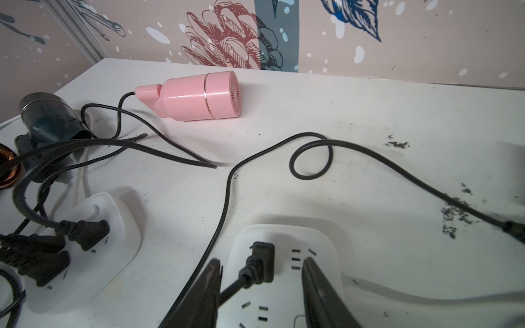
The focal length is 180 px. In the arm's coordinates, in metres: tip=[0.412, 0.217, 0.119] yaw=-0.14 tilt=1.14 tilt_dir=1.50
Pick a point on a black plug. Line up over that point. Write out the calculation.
Black plug: pixel (261, 261)
Where the gripper would land: (275, 287)
Offset right in the image ≈ -0.007 m
Offset up in the image ≈ 0.011 m
Image right, in the arm's axes = (cos(yaw), sin(yaw)) = (cos(-0.14), sin(-0.14)) = (0.990, -0.140)
Image up, in the arm's axes = (-sin(yaw), cos(yaw)) = (0.140, 0.990)
Move = offset right × image right + offset up × image up = -0.007 × (0.990, -0.140) + 0.011 × (0.140, 0.990) = (-0.005, 0.012) m
Target = tip + move = (0.412, 0.217) + (-0.005, 0.012) = (0.407, 0.229) m
Distance to move = √((-0.005)² + 0.012²) = 0.013 m
Lined up before the move (within 0.02 m)? 0.013 < 0.02, so yes
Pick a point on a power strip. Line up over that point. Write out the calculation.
Power strip: pixel (320, 244)
Where the gripper would land: (275, 287)
Offset right in the image ≈ 0.043 m
Offset up in the image ≈ 0.030 m
Image right, in the arm's axes = (cos(yaw), sin(yaw)) = (cos(-0.14), sin(-0.14)) = (0.990, -0.140)
Image up, in the arm's axes = (-sin(yaw), cos(yaw)) = (0.140, 0.990)
Move = offset right × image right + offset up × image up = 0.043 × (0.990, -0.140) + 0.030 × (0.140, 0.990) = (0.047, 0.024) m
Target = tip + move = (0.412, 0.217) + (0.047, 0.024) = (0.459, 0.241) m
Distance to move = √(0.047² + 0.024²) = 0.053 m
Lined up before the move (within 0.02 m)? 0.053 ≥ 0.02, so no
